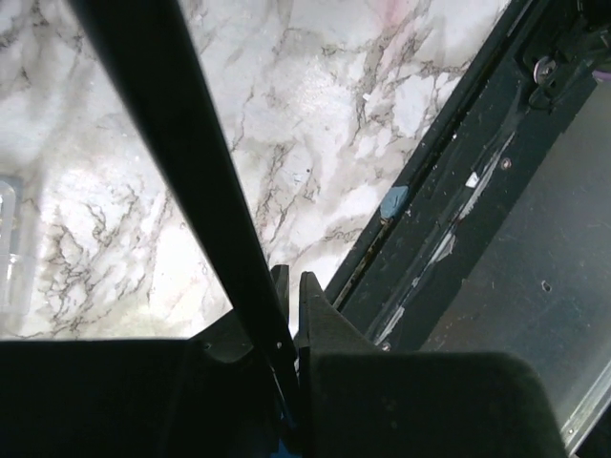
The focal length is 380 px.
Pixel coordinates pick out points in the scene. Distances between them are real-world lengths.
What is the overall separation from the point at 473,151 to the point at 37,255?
0.402 m

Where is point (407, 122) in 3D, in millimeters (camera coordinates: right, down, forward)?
(93, -104, 351)

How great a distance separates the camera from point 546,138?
413 mm

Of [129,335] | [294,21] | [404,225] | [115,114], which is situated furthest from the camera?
[404,225]

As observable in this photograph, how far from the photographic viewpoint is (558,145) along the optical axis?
0.423 metres

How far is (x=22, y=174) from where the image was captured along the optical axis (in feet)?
0.847

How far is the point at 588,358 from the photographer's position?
1.888ft

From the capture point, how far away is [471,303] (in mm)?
449

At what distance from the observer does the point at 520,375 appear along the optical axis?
3.3 centimetres

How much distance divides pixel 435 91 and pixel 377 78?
0.064 m

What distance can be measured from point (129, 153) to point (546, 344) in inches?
22.77

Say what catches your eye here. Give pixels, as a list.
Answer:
- thin black shaft (191, 172)

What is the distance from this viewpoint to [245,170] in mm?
312

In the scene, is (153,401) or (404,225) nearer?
(153,401)

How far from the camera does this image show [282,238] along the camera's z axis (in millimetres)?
341

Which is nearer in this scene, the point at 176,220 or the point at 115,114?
the point at 115,114

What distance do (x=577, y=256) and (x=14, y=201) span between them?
2.011 ft

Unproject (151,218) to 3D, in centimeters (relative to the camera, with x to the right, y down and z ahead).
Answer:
(-12.5, -1.2, 29.6)
